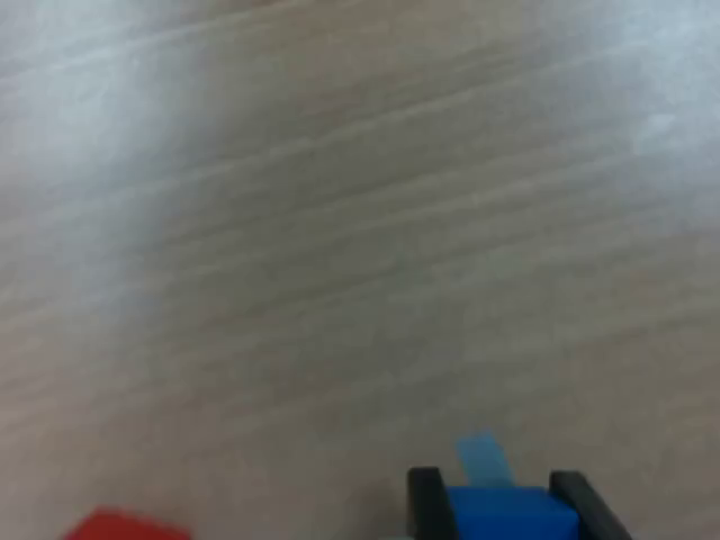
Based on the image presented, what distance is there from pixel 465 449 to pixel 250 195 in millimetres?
85

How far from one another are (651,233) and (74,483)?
159 millimetres

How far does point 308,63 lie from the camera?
0.586ft

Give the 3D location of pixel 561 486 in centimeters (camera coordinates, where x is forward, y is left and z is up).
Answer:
(14.2, -4.1, -4.4)

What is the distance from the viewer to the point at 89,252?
17.6cm

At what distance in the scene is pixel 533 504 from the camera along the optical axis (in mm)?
138

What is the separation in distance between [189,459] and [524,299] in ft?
0.31

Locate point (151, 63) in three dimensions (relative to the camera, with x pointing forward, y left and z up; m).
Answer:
(0.179, 0.053, 0.054)

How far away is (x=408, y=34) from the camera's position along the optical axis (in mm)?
179

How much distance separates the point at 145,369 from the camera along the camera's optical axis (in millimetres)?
175

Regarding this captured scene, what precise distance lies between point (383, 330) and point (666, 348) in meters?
0.07

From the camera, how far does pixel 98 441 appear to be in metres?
0.17

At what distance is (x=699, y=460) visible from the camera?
0.575 feet

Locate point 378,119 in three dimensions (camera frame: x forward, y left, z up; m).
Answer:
(0.178, -0.005, 0.039)

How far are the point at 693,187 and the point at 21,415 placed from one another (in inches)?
7.08

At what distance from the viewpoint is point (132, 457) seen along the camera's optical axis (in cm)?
17.5

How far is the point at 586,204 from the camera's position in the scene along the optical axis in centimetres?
17.7

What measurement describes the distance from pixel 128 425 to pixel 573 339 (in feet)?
0.38
